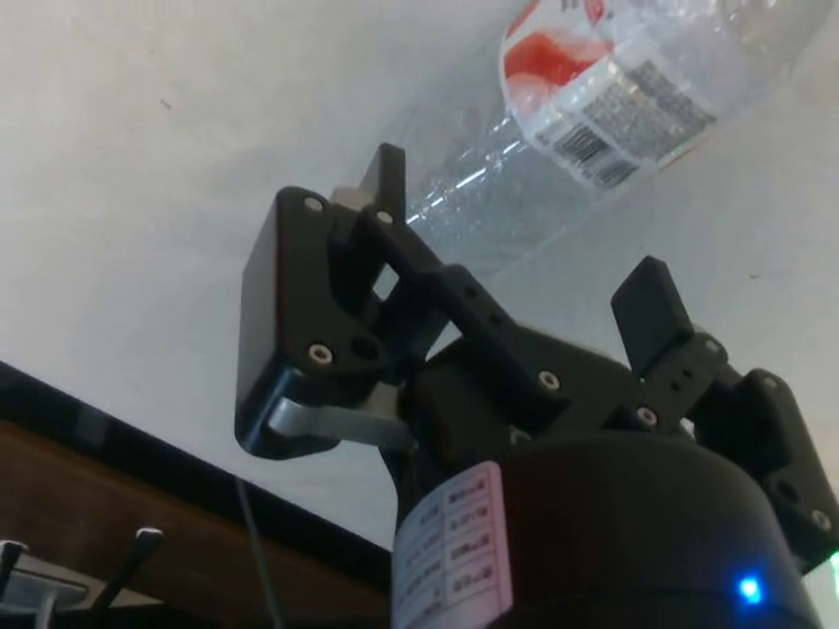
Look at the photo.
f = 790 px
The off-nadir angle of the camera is 56 deg.
